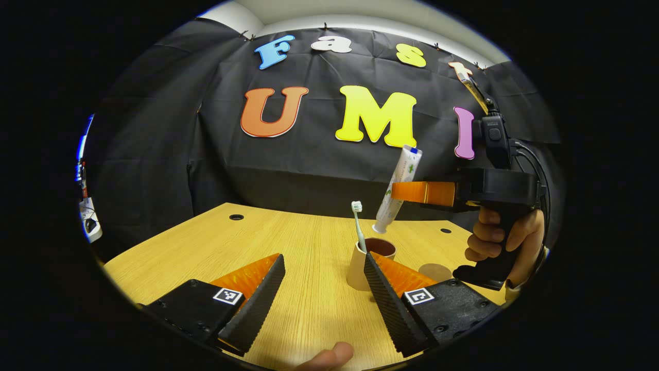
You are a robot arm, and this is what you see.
front-most of point 381,298, the counter at 309,299: point 381,298
point 409,110 distance to camera: 59.4 cm
Distance (point 344,203, point 414,250): 34.5 cm
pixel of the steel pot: not in view
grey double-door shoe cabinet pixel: can't see any grey double-door shoe cabinet
